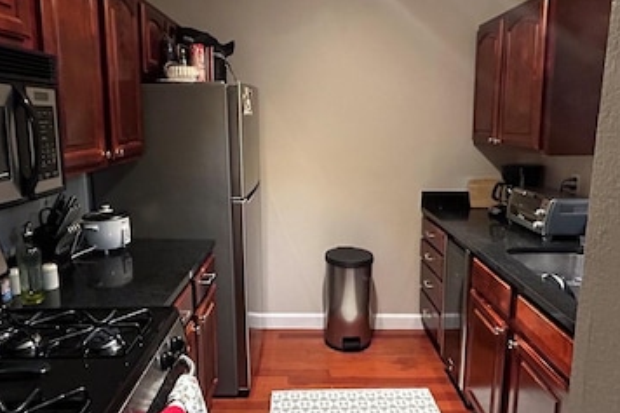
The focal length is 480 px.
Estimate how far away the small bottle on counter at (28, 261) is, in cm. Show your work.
Edges: (25, 223), (34, 297)
True size ~ 28.1 cm
Size in the image = sqrt((34 - 25)**2 + (297 - 223)**2) = 75 px
Depth = focal length * true size / size in the image = 480 * 28.1 / 75 = 179.8 cm
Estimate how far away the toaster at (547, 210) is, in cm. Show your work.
Edges: (507, 209), (587, 220)
True size ~ 39.4 cm
Size in the image = sqrt((587 - 507)**2 + (220 - 209)**2) = 81 px
Depth = focal length * true size / size in the image = 480 * 39.4 / 81 = 233.5 cm
